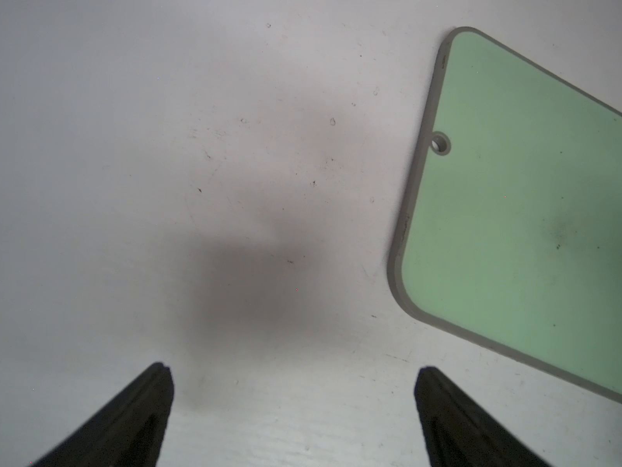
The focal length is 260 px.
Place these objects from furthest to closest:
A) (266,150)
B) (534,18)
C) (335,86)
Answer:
(534,18)
(335,86)
(266,150)

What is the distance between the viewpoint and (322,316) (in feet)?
0.528

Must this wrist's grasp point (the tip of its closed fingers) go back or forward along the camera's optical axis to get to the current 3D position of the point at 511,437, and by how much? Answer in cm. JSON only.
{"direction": "back", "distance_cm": 2.8}

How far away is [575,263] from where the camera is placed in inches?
8.17

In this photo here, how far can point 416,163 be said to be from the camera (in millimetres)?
193

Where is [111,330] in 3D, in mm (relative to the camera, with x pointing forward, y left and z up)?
(133, 105, -48)

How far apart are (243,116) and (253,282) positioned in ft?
0.338

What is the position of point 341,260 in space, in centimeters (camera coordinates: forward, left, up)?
(17.0, -1.9, -1.6)

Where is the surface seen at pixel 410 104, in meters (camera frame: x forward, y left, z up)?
(0.207, -0.077, 0.095)

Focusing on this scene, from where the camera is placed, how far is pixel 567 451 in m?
0.184

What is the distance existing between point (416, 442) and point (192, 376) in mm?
137

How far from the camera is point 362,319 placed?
0.167 m

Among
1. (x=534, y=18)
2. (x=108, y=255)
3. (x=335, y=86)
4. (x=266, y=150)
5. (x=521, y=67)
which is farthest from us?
(x=534, y=18)

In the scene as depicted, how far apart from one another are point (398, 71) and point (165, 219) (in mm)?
202

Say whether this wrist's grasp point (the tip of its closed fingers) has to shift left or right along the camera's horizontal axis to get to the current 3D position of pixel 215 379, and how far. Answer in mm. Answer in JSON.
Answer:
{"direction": "left", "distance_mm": 48}

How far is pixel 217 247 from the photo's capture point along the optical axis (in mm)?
153

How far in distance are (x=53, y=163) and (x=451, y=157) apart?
0.257m

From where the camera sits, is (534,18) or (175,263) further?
(534,18)

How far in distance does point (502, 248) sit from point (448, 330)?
7.0 cm

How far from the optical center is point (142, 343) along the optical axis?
0.135 meters

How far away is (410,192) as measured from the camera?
0.613 ft

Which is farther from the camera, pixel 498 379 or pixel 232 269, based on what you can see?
pixel 498 379

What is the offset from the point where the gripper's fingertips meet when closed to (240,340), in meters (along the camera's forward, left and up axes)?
(0.052, 0.036, -0.008)

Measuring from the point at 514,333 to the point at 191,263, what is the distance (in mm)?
214

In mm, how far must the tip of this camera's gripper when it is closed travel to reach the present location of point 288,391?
64

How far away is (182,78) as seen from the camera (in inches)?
6.58

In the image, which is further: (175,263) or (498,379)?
(498,379)
